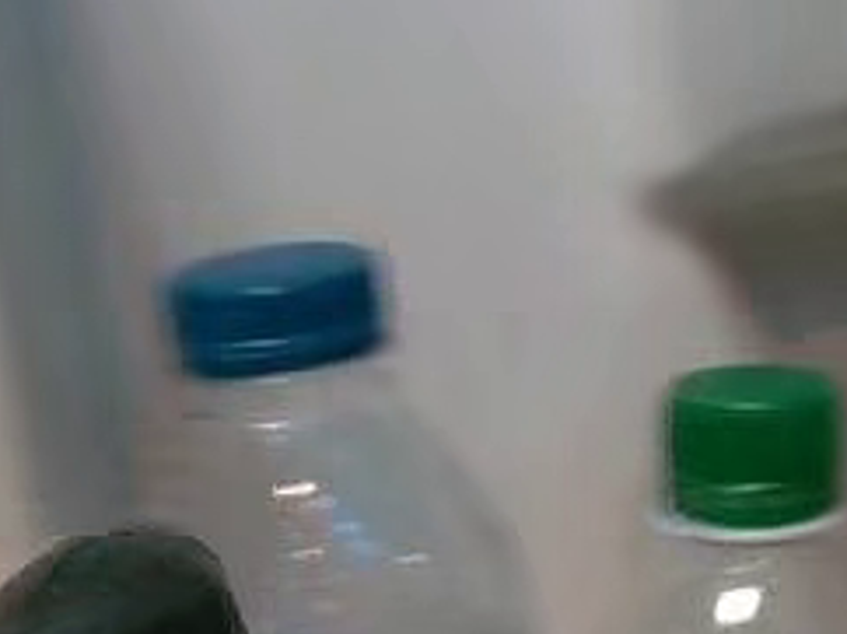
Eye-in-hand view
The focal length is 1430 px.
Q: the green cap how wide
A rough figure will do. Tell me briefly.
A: Around 27 mm, I'd say.
